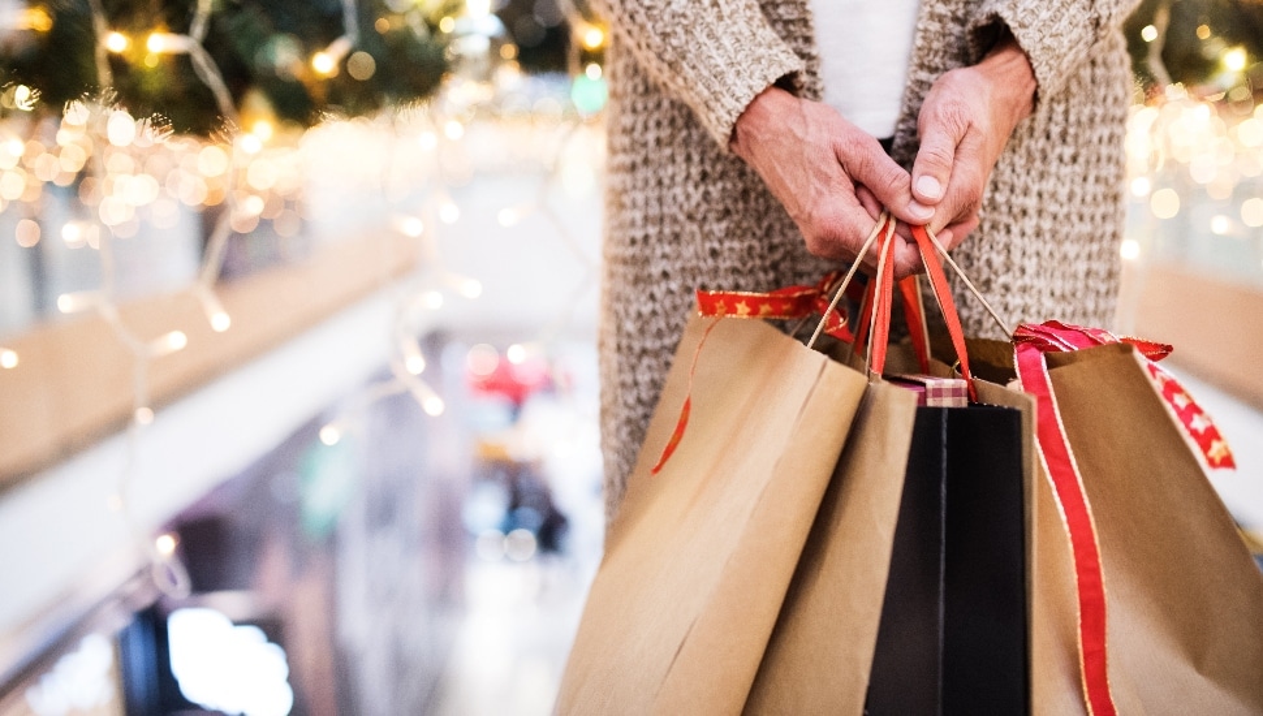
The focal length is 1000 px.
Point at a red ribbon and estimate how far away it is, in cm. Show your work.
Position in the image: (1162, 380)
Opposite edges: (1021, 326), (1235, 461)
Size in the image = √((1235 − 1021)² + (461 − 326)²) = 253 px
Actual size ≈ 18.2 cm
Depth = focal length × actual size / size in the image = 1000 × 18.2 / 253 = 71.9 cm
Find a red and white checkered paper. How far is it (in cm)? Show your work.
Position in the image: (935, 389)
Opposite edges: (887, 379), (968, 397)
Size in the image = √((968 − 887)² + (397 − 379)²) = 83 px
Actual size ≈ 6.1 cm
Depth = focal length × actual size / size in the image = 1000 × 6.1 / 83 = 73.5 cm
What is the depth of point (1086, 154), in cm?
98.5
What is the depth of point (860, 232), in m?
0.823
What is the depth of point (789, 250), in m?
1.035
